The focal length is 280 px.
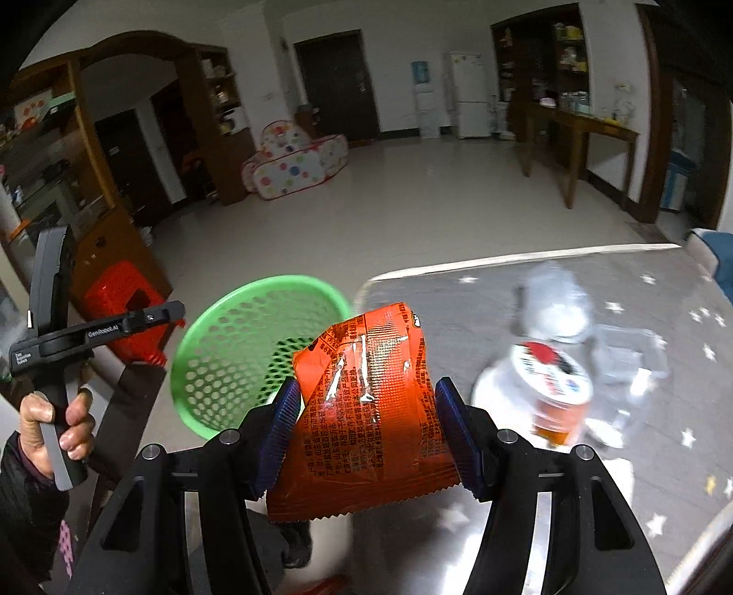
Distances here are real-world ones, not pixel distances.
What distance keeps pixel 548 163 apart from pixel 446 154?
127.1 cm

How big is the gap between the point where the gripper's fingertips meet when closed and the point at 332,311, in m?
0.267

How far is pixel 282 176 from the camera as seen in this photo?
8.285 feet

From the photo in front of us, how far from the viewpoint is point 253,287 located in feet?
1.400

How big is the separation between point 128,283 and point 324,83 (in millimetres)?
4093

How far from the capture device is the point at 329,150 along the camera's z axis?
2622 millimetres

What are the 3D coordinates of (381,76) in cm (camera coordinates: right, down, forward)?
(23.9, -359.7, 320.1)

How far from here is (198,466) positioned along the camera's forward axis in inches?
2.18

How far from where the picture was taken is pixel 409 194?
2.159 metres

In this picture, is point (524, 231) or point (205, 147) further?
point (205, 147)

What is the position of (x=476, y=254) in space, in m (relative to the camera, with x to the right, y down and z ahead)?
(0.614, -0.315, 1.465)

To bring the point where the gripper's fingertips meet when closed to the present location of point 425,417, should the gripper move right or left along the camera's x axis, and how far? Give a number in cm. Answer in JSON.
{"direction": "right", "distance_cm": 2.2}

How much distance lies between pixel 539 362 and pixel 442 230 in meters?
1.635

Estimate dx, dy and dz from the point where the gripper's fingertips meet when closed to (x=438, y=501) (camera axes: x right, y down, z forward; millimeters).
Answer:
(50, 100, 35)

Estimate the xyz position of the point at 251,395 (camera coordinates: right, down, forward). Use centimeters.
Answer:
(-21.7, 16.0, 48.7)

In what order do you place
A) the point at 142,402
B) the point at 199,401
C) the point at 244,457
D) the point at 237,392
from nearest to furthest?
the point at 244,457, the point at 199,401, the point at 237,392, the point at 142,402

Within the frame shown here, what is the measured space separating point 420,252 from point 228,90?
3403mm

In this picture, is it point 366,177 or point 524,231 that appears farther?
point 366,177

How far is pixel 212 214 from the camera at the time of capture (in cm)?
286.3

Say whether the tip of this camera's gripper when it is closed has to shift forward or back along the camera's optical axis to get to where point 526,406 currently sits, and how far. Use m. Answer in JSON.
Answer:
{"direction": "forward", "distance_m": 0.040}

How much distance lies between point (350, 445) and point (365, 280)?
54.38 inches

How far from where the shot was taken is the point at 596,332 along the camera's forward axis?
0.229 m

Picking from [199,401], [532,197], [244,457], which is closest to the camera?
[244,457]

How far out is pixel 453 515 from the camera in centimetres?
15.4

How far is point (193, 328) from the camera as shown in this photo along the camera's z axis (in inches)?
14.76

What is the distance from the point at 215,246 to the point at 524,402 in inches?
99.85
